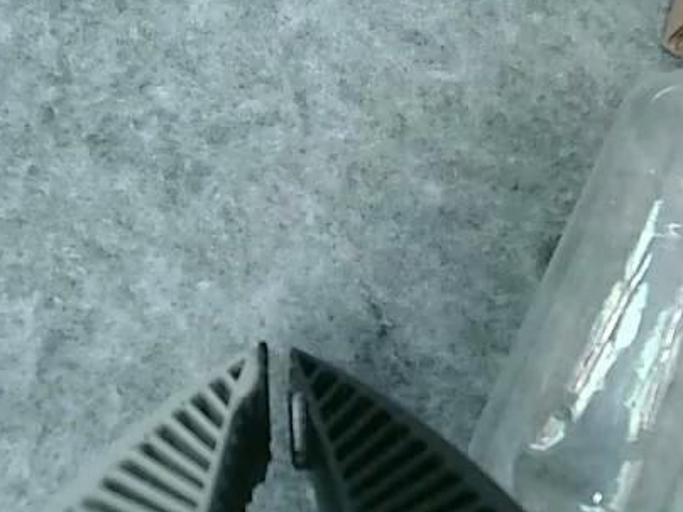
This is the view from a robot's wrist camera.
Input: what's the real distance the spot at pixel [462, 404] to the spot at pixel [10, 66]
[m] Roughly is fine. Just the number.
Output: 0.13
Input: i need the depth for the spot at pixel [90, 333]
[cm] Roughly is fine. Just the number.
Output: 17
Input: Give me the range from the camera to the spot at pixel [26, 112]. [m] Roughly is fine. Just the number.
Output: 0.18
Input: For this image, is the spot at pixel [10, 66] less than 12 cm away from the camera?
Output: no
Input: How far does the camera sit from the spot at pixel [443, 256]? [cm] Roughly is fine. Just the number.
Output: 18
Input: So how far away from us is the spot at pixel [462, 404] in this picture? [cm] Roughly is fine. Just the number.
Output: 17
